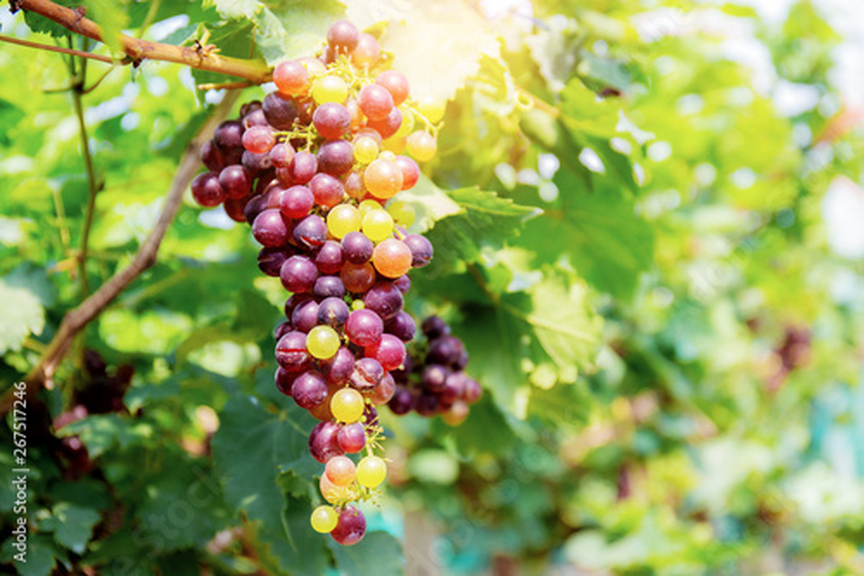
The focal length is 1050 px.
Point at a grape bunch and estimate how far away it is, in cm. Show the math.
Pixel: (332, 244)
Edges: (332, 26), (348, 540)
Size in the image = sqrt((348 - 332)^2 + (540 - 26)^2) = 514 px
Physical size: about 23.5 cm
Distance from the camera = focal length * physical size / size in the image = 1050 * 23.5 / 514 = 48.0 cm
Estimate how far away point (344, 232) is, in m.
0.474
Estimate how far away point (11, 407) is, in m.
0.644
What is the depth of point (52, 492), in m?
0.645
